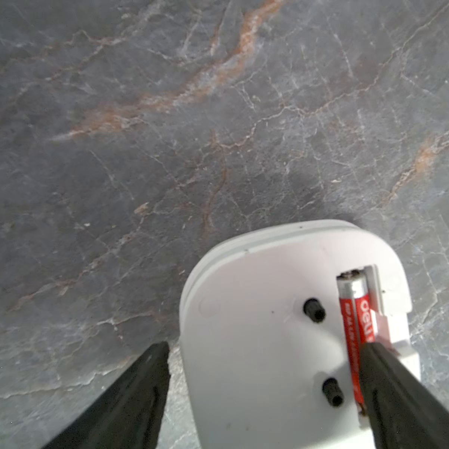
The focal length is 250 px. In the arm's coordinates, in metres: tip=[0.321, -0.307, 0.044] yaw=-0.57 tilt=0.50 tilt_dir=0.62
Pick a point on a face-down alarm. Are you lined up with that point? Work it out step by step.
Face-down alarm: pixel (255, 310)
Going straight down, the gripper lands at: (260, 360)
Gap right in the image ≈ -0.003 m
Gap up in the image ≈ 0.021 m
Image right, in the arm's axes = (cos(yaw), sin(yaw)) = (cos(-0.57), sin(-0.57)) = (0.842, -0.540)
Image up, in the arm's axes = (-sin(yaw), cos(yaw)) = (0.540, 0.842)
Move = gap right · image right + gap up · image up = -0.003 · (0.842, -0.540) + 0.021 · (0.540, 0.842) = (0.009, 0.019) m
New position = tip + move = (0.321, -0.307) + (0.009, 0.019) = (0.330, -0.288) m
Length of the move = √(0.009² + 0.019²) = 0.021 m
Lined up (within 0.02 m)? 0.021 ≥ 0.02, so no
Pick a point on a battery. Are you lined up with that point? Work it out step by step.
Battery: pixel (354, 322)
Going straight down, the gripper lands at: (260, 360)
Gap right in the image ≈ 0.034 m
Gap up in the image ≈ 0.014 m
Image right, in the arm's axes = (cos(yaw), sin(yaw)) = (cos(-0.57), sin(-0.57)) = (0.842, -0.540)
Image up, in the arm's axes = (-sin(yaw), cos(yaw)) = (0.540, 0.842)
Move = gap right · image right + gap up · image up = 0.034 · (0.842, -0.540) + 0.014 · (0.540, 0.842) = (0.036, -0.007) m
New position = tip + move = (0.321, -0.307) + (0.036, -0.007) = (0.357, -0.314) m
Length of the move = √(0.036² + (-0.007)²) = 0.037 m
Lined up (within 0.02 m)? 0.037 ≥ 0.02, so no
